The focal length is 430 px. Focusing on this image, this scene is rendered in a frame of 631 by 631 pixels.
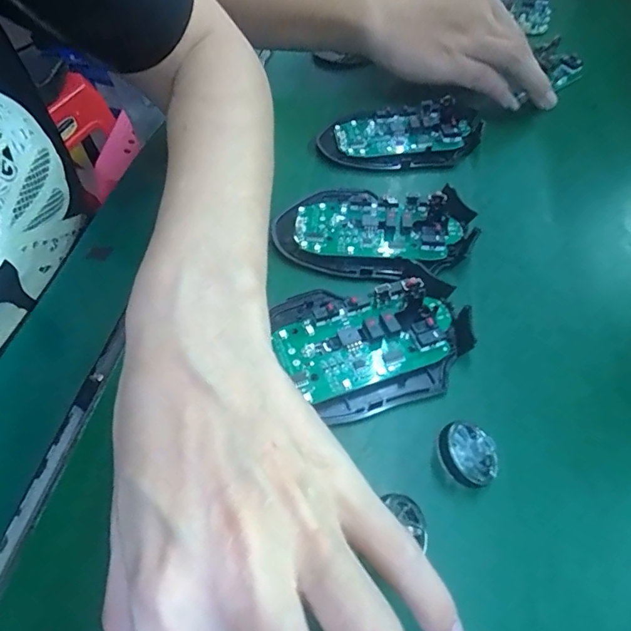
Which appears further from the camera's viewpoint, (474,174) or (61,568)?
(474,174)

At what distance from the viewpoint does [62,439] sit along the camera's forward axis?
0.20 m

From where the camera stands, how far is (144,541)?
113mm

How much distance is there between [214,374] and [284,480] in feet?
0.12

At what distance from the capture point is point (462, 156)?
30.0cm

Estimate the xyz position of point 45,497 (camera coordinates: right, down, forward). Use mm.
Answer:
(-114, 77, 183)

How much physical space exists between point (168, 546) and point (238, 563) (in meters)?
0.02

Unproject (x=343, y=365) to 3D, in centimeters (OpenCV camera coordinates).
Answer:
(1.3, 2.4, 20.5)

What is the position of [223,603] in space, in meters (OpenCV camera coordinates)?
(-0.023, 0.071, 0.107)

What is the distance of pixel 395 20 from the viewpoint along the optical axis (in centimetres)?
30.7

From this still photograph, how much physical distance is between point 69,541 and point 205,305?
12.1 centimetres

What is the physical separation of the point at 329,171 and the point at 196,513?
244 mm

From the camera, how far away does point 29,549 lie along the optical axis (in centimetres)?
17.3

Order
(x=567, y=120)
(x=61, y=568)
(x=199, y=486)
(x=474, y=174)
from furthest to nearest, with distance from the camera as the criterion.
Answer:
(x=567, y=120), (x=474, y=174), (x=61, y=568), (x=199, y=486)

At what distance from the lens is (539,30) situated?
404 mm

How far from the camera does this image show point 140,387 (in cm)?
13.2

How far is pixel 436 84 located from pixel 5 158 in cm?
28.2

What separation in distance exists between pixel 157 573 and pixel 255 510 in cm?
2.7

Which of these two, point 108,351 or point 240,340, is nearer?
point 240,340

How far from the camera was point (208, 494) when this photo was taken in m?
0.12

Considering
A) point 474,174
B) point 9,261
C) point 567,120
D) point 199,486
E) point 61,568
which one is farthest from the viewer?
point 567,120

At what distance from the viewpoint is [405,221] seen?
0.25 meters

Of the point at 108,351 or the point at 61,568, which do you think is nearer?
the point at 61,568
